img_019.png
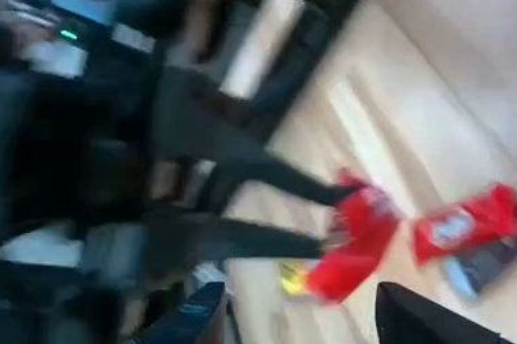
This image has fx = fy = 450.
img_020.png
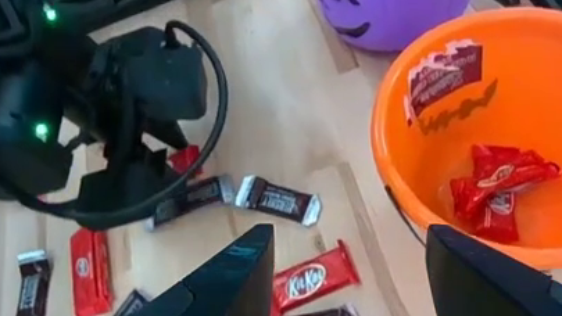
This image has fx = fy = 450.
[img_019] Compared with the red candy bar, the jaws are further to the left in the image.
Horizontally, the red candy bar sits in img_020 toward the left.
